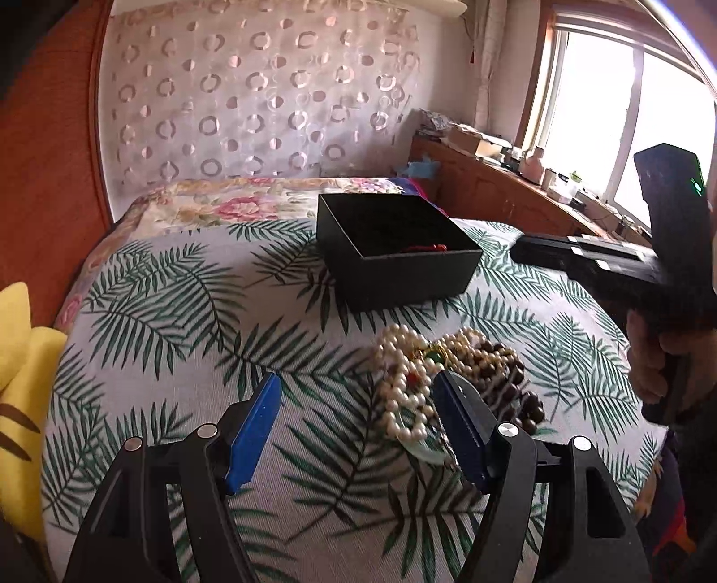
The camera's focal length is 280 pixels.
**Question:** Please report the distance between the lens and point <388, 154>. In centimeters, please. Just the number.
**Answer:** 197.3

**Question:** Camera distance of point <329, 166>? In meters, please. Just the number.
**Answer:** 1.930

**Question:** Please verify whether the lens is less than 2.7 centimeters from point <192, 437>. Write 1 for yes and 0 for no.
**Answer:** 0

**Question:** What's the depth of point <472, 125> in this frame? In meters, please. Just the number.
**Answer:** 1.650

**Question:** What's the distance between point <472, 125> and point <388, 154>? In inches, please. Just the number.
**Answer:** 28.9

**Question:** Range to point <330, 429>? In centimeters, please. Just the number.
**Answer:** 15.6

